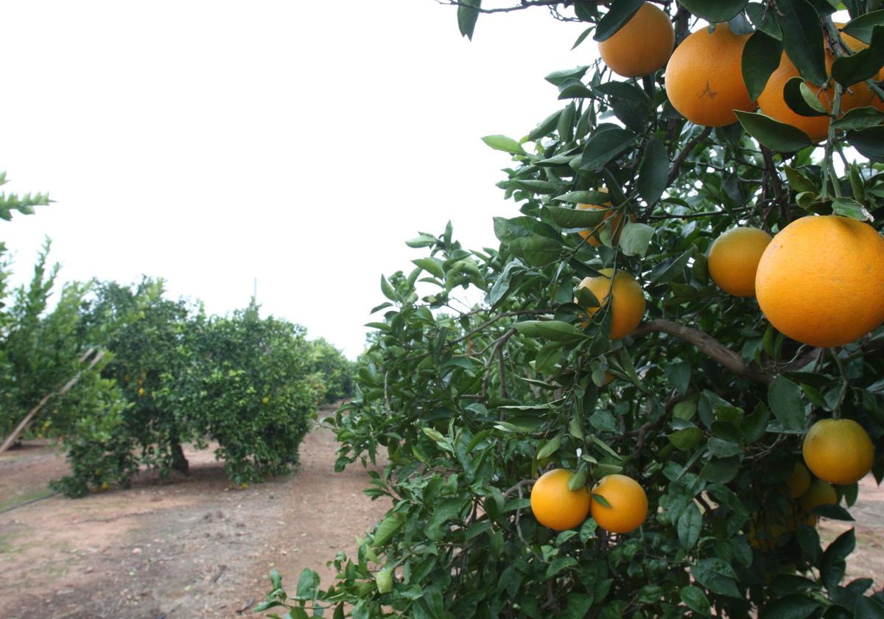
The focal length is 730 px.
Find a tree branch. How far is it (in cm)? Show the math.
Pixel: (706, 348)
Endpoints: (644, 323), (772, 380)
Size in the image = √((772 − 644)² + (380 − 323)²) = 140 px
Real size ≈ 14.8 cm
Distance = focal length × real size ÷ size in the image = 730 × 14.8 ÷ 140 = 77.2 cm
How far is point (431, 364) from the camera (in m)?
1.081
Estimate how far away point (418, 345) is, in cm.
109.6
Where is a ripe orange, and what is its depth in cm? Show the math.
Pixel: (823, 94)
Endpoints: (759, 96), (871, 100)
Size in the image = √((871 − 759)² + (100 − 96)²) = 112 px
Real size ≈ 8.0 cm
Distance = focal length × real size ÷ size in the image = 730 × 8.0 ÷ 112 = 52.1 cm
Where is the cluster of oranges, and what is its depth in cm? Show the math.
Pixel: (828, 467)
Endpoints: (757, 548), (860, 426)
Size in the image = √((860 − 757)² + (548 − 426)²) = 160 px
Real size ≈ 16.4 cm
Distance = focal length × real size ÷ size in the image = 730 × 16.4 ÷ 160 = 74.8 cm
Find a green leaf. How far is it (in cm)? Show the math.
Pixel: (773, 133)
Endpoints: (734, 112), (810, 145)
Size in the image = √((810 − 734)² + (145 − 112)²) = 83 px
Real size ≈ 5.5 cm
Distance = focal length × real size ÷ size in the image = 730 × 5.5 ÷ 83 = 48.4 cm
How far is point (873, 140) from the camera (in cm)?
47.6
